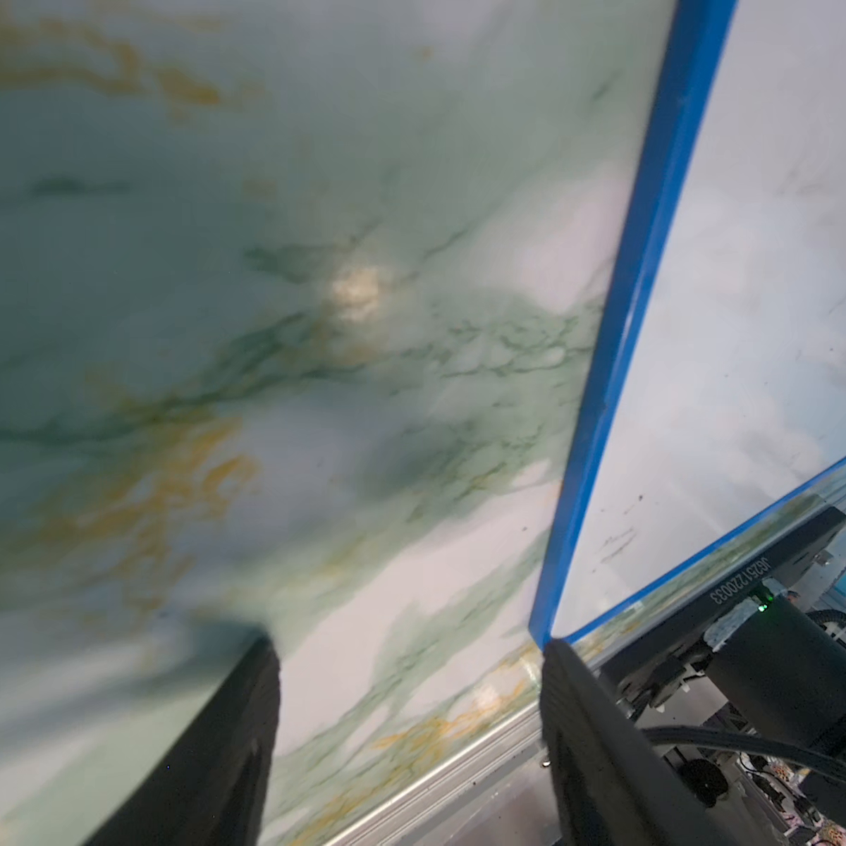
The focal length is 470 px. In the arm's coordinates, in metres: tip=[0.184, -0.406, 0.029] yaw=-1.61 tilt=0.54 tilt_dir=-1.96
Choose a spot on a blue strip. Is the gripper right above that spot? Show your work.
Blue strip: pixel (648, 201)
Going straight down, the gripper lands at: (374, 616)
Offset right in the image ≈ 0.047 m
Offset up in the image ≈ 0.077 m
Image right, in the arm's axes = (cos(yaw), sin(yaw)) = (cos(-1.61), sin(-1.61)) = (-0.039, -0.999)
Image up, in the arm's axes = (-sin(yaw), cos(yaw)) = (0.999, -0.039)
Move = offset right · image right + offset up · image up = 0.047 · (-0.039, -0.999) + 0.077 · (0.999, -0.039) = (0.075, -0.050) m
New position = tip + move = (0.184, -0.406) + (0.075, -0.050) = (0.259, -0.456) m
Length of the move = √(0.075² + (-0.050)²) = 0.090 m
Lined up (within 0.02 m)? 0.090 ≥ 0.02, so no
